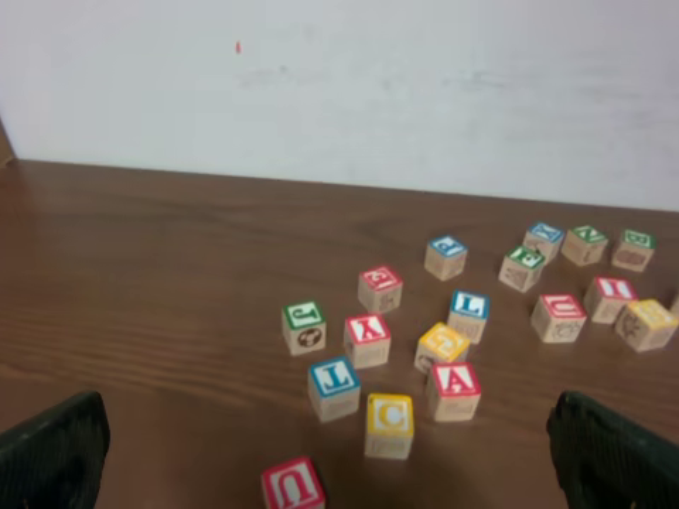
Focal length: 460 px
Estimate how far from the lens the spot at x=347, y=471 is.
A. 65 centimeters B. 45 centimeters C. 31 centimeters D. 95 centimeters
C

Guess how far the spot at x=256, y=190 is from the lens.
A. 100 centimeters B. 60 centimeters
B

Quick one: the spot at x=401, y=180 nearer the lens than the spot at x=328, y=437?
A. No B. Yes
A

